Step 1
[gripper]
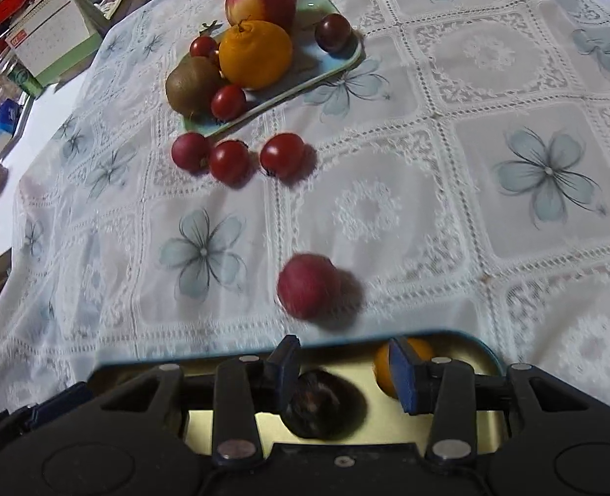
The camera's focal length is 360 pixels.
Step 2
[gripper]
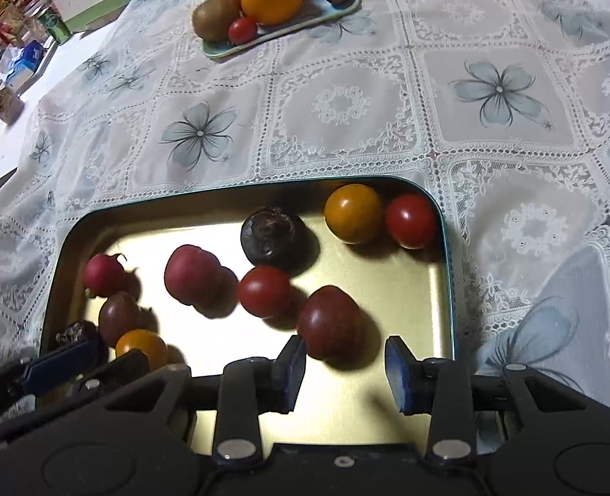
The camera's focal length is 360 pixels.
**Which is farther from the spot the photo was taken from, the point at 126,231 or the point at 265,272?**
I think the point at 126,231.

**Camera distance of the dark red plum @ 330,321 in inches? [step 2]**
7.7 inches.

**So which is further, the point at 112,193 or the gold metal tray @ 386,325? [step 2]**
The point at 112,193.

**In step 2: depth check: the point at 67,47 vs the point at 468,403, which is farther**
The point at 67,47 is more distant.

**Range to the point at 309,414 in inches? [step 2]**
Roughly 8.2 inches.

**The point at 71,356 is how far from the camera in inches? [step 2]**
The camera is 7.0 inches from the point at 71,356.

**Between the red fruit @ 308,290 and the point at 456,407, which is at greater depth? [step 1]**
The red fruit @ 308,290, by depth.

